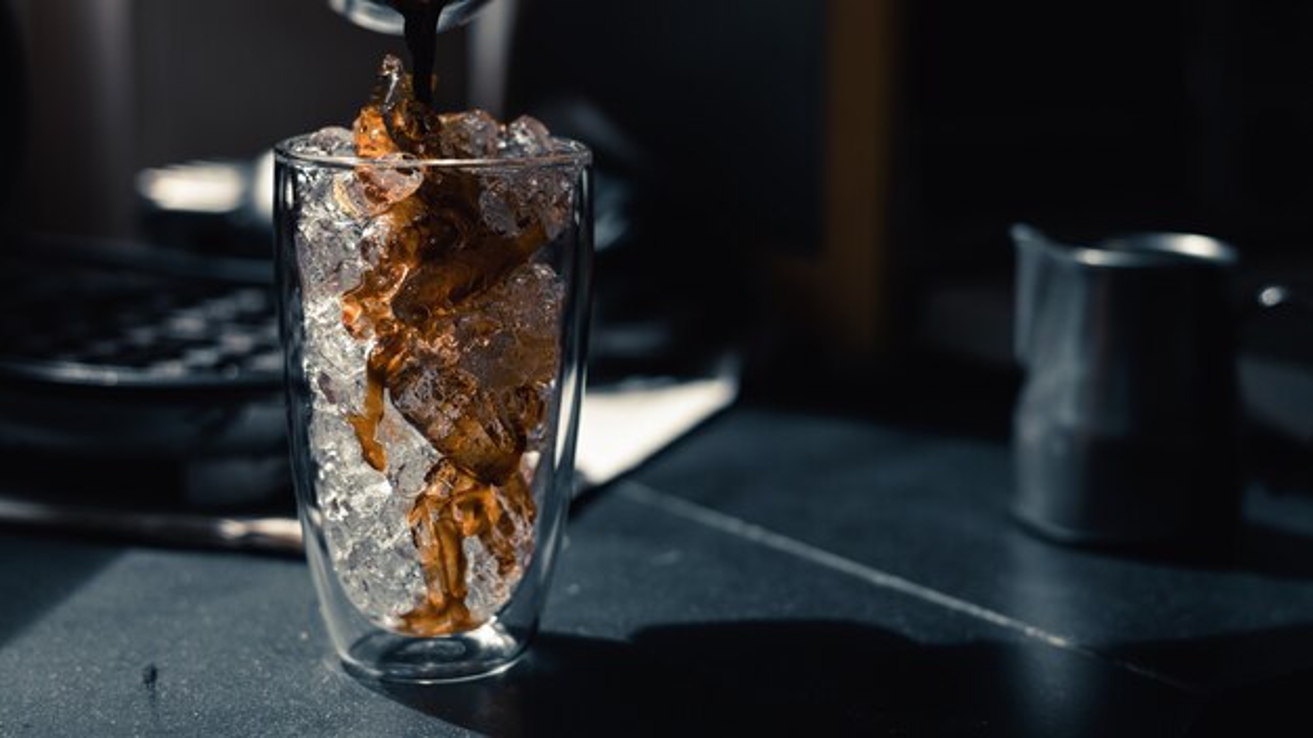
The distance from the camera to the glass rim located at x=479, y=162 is 659 millimetres.
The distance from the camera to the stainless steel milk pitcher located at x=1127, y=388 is 793 millimetres.
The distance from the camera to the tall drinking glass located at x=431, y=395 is 669 millimetres.
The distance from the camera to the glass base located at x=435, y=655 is 704 millimetres.
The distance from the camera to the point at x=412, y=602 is 696 millimetres.
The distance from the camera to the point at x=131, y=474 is 850 millimetres.
